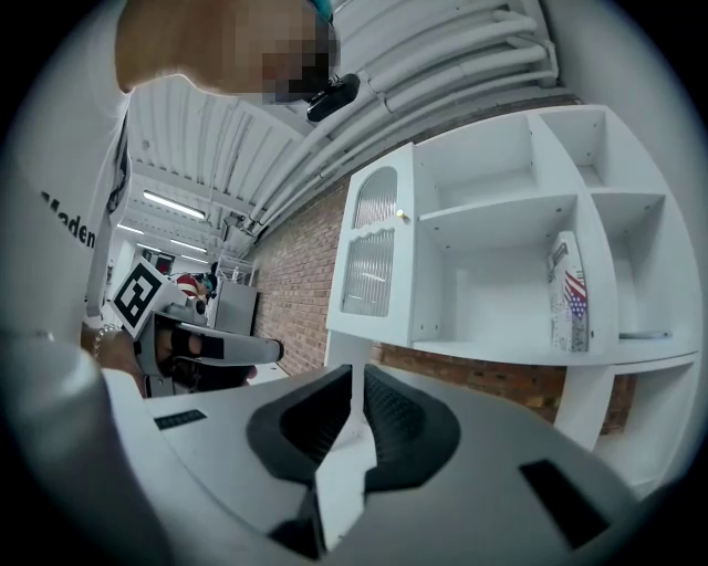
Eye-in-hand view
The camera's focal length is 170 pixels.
Input: Which is nearest the camera out of the surface at <352, 227> and the surface at <290, 129>?
Output: The surface at <352, 227>.
Input: Give an estimate of the distance between the surface at <290, 129> and the surface at <274, 292>.
Output: 1.66 meters.
Input: What distance separates the surface at <242, 165> from the camera?
Output: 1.68 meters.
Input: What's the straight distance from the surface at <242, 165> over to the surface at <302, 244>?
Output: 1.49 meters.
